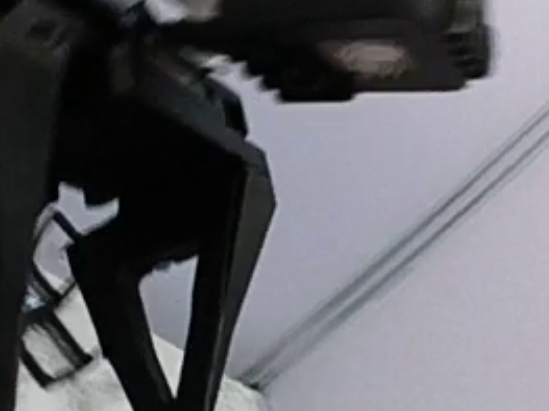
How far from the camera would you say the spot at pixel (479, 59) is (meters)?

0.141 m

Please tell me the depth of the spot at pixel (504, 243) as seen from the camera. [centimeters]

84.7 cm

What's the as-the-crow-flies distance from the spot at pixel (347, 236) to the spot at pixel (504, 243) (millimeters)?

199 mm

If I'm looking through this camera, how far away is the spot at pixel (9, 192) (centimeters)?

12.6 cm

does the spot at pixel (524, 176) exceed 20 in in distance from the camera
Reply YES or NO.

YES

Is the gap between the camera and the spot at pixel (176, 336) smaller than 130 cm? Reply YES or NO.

YES

